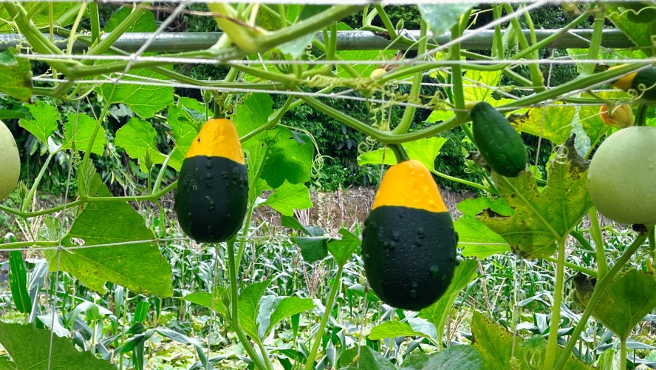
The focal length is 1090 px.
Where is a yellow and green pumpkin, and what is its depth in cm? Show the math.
Position in the image: (408, 238)
Edge pixels: (408, 160), (410, 308)
Apparent size = sqrt((410 - 408)**2 + (308 - 160)**2) = 148 px
True size ~ 13.4 cm
Depth = focal length * true size / apparent size = 1090 * 13.4 / 148 = 98.7 cm
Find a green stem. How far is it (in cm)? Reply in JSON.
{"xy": [248, 346], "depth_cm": 132.2}
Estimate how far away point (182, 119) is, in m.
1.430
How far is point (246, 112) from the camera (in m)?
1.391
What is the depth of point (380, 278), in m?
0.997
